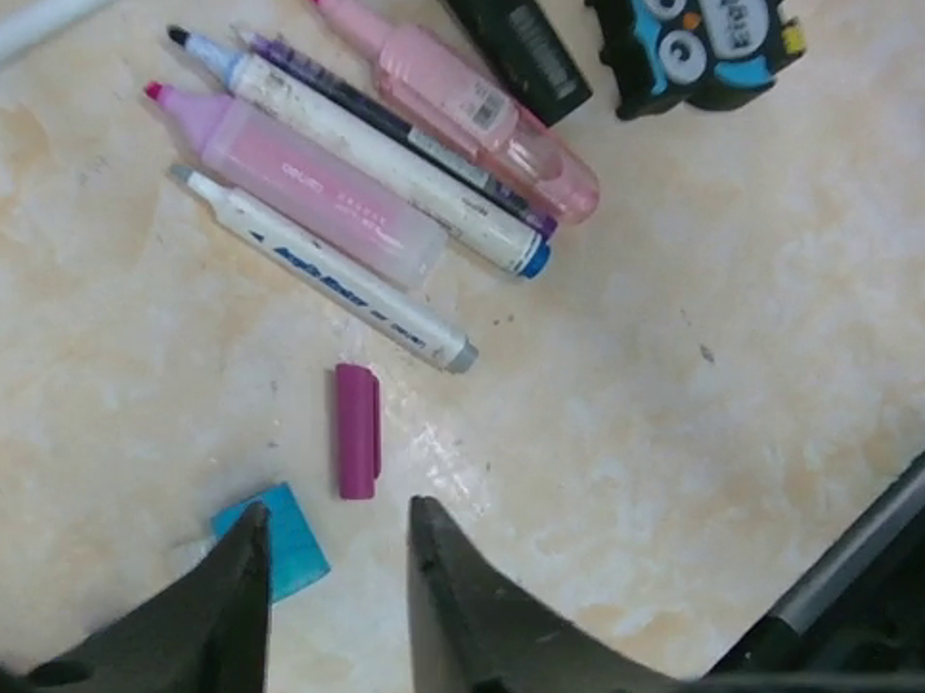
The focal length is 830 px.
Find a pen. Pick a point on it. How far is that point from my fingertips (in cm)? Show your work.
Where the fingertips would meet: at (344, 519), depth: about 14.9 cm
Pen: at (261, 228), depth: about 25.3 cm
Forward = object depth - fingertip depth = 25.3 - 14.9 = 10.4 cm
Right of the fingertips: about -2.5 cm
Down from the fingertips: about -7.5 cm
Total distance = sqrt(forward^2 + right^2 + down^2) = sqrt(10.4^2 + (-2.5)^2 + (-7.5)^2) = 13.1 cm
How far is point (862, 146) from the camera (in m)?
0.32
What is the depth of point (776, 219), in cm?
30.6
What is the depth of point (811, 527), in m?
0.30
